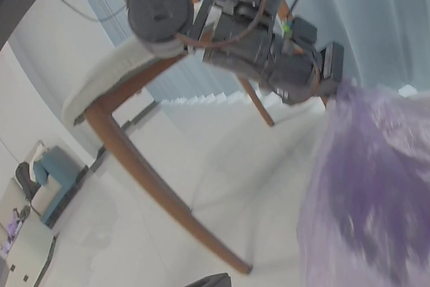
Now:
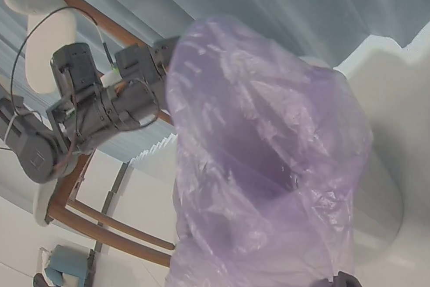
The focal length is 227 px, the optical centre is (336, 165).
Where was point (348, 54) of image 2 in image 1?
out of view
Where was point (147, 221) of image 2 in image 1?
[162, 168]
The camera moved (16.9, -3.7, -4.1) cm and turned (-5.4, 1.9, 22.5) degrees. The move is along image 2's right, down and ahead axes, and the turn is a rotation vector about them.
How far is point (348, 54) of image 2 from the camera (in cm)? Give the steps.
Same point in image 1: out of view, so can't triangulate
Estimated depth ≈ 57.8 cm
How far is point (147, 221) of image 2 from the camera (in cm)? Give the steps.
Same point in image 1: (162, 168)
Lens distortion: too large to triangulate
Estimated depth ≈ 96.3 cm
